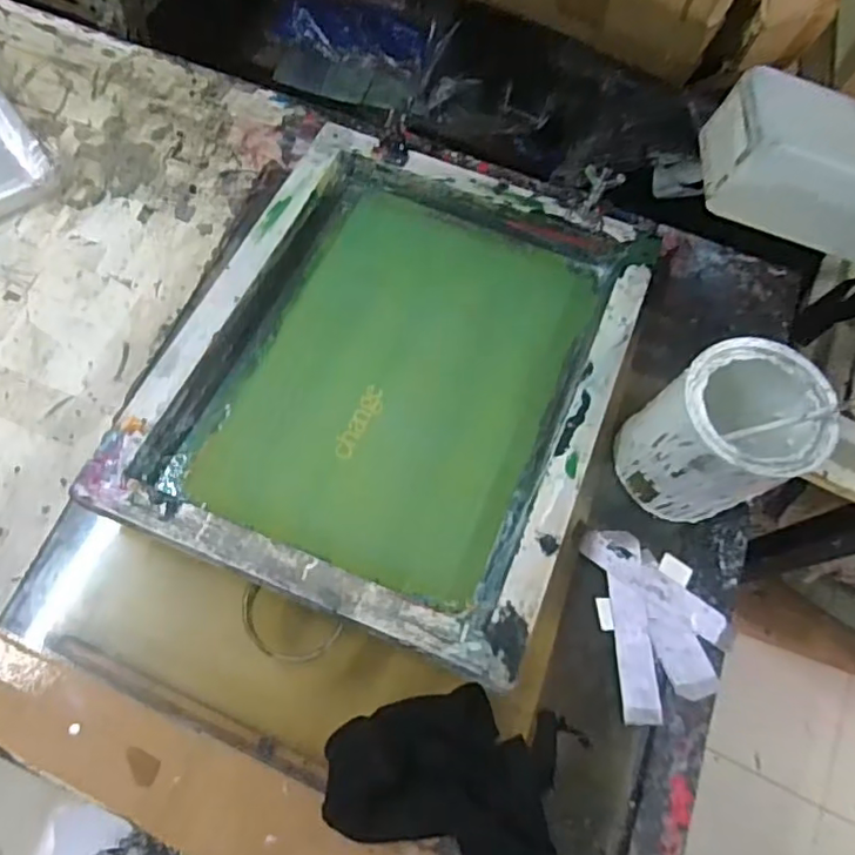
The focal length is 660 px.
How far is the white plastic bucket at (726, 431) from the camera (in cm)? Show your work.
Edge pixels: (616, 478), (827, 379)
Physical size ≈ 19.4 cm
Size in the image = sqrt((827 - 616)^2 + (478 - 379)^2) = 233 px
Distance from the camera = focal length * physical size / size in the image = 660 * 19.4 / 233 = 55.0 cm
